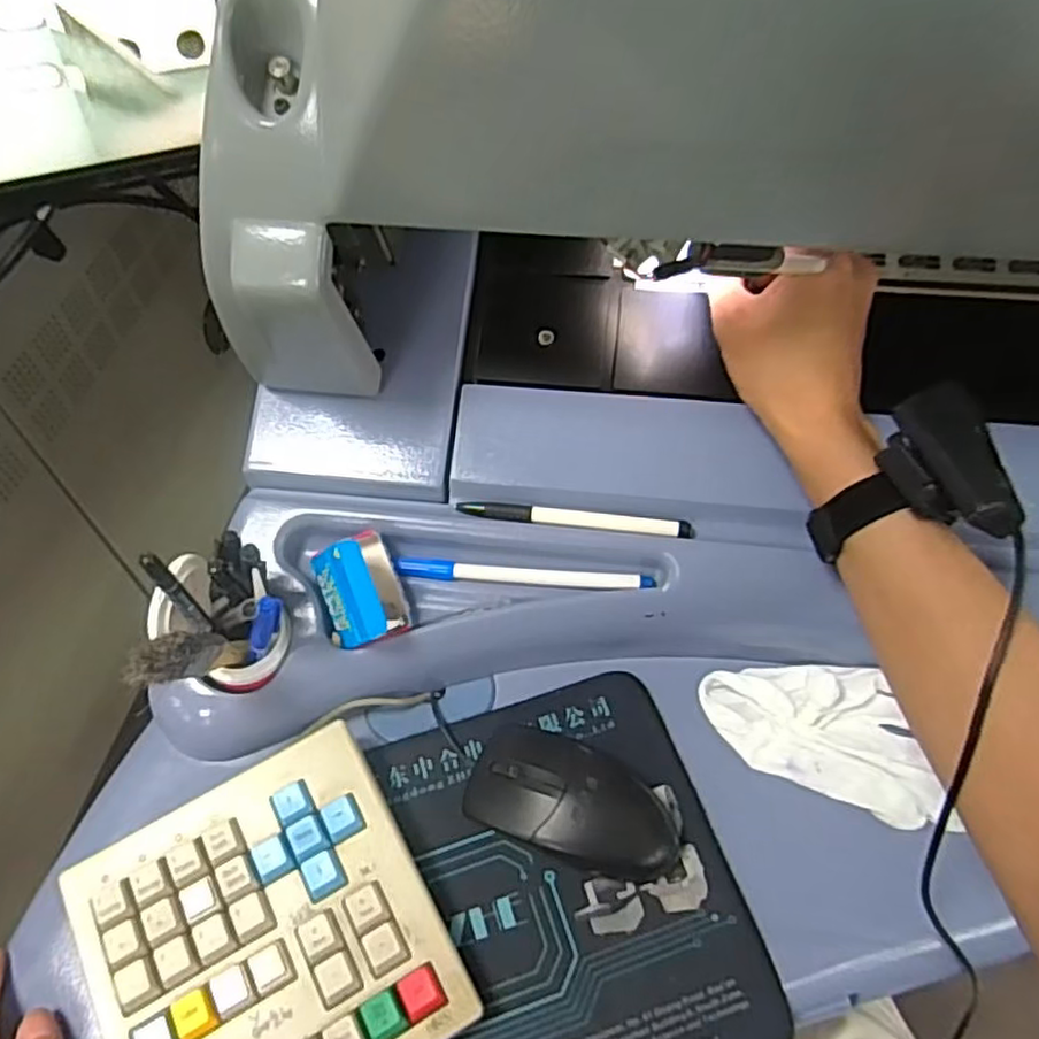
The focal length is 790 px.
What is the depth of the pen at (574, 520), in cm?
45.4
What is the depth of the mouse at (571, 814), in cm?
41.6
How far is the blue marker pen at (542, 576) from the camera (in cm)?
45.8
